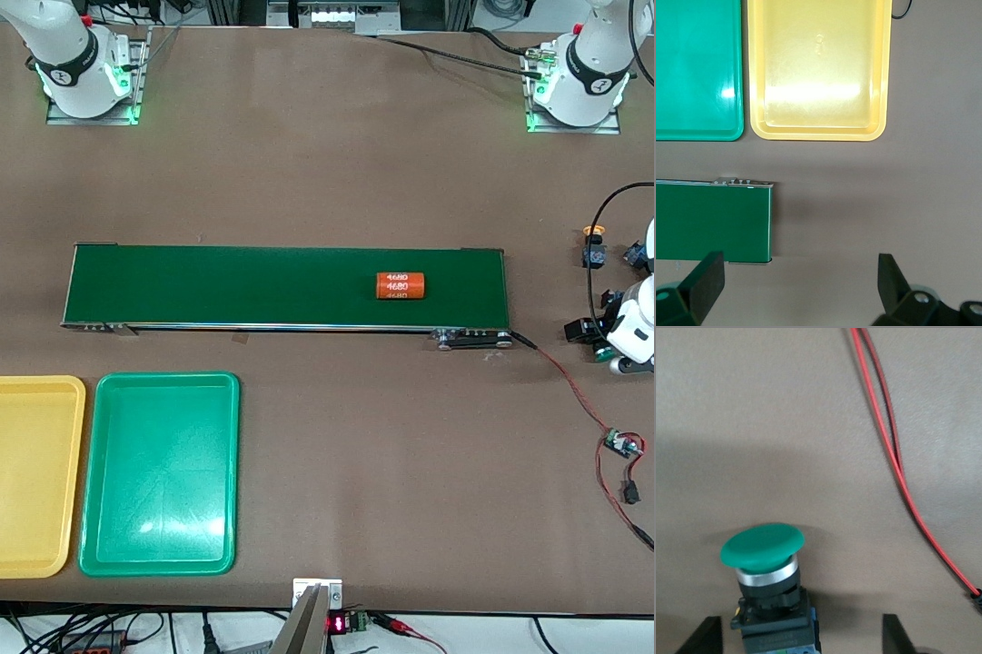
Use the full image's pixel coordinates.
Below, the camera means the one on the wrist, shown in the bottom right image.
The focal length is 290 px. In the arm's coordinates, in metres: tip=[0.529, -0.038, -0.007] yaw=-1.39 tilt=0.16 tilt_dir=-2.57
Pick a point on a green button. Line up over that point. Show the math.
Green button: at (768, 589)
Where the gripper would land: (803, 623)
Gap right in the picture: about -0.014 m
Gap up in the picture: about 0.035 m
Picture right, in the arm's axes = (cos(yaw), sin(yaw)) = (cos(-1.39), sin(-1.39)) = (0.180, -0.984)
Picture up, in the arm's axes = (-sin(yaw), cos(yaw)) = (0.984, 0.180)
Move = gap right * picture right + gap up * picture up = -0.014 * (0.180, -0.984) + 0.035 * (0.984, 0.180) = (0.032, 0.020) m
Target = tip + move = (0.529, -0.038) + (0.032, 0.020) = (0.561, -0.018) m
Length of the move = sqrt(0.032^2 + 0.020^2) = 0.038 m
Lined up before the move (within 0.02 m)? 0.038 >= 0.02, so no
